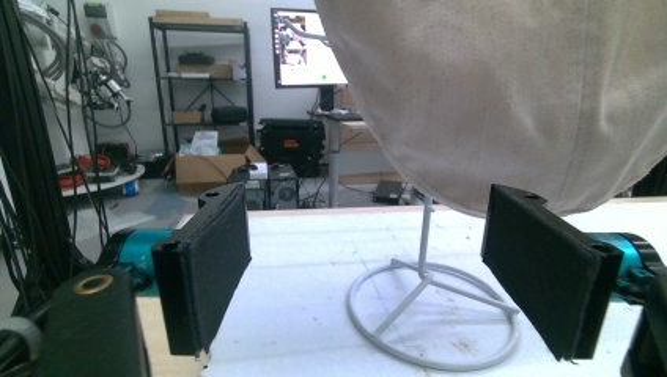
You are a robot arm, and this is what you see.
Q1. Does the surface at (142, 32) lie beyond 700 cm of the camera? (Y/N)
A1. N.

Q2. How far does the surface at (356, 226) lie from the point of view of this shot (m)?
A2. Roughly 0.467 m.

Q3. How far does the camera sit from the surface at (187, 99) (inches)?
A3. Roughly 128.1 in.

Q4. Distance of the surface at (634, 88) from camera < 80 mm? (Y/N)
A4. N.

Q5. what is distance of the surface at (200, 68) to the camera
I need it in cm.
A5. Roughly 307.2 cm.

